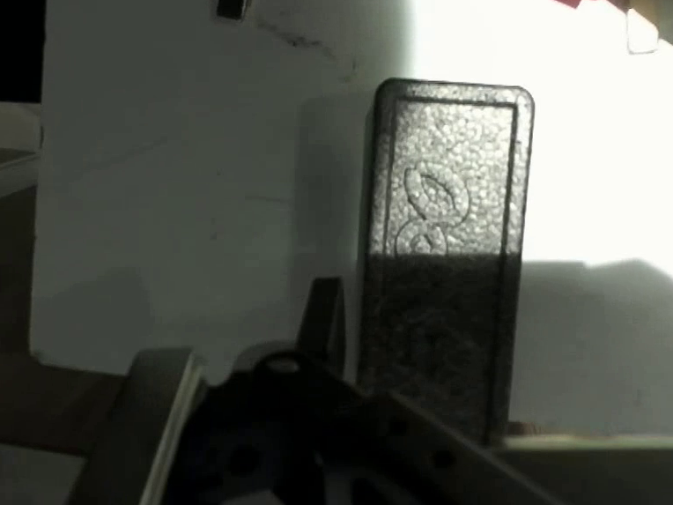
Measured from the camera, the black eraser at (447, 241) is 9 inches away.
The z-distance from the camera to the spot at (578, 370) is 9 inches.
Of the pair the spot at (50, 221) and the spot at (664, 65), the one farther out is the spot at (50, 221).
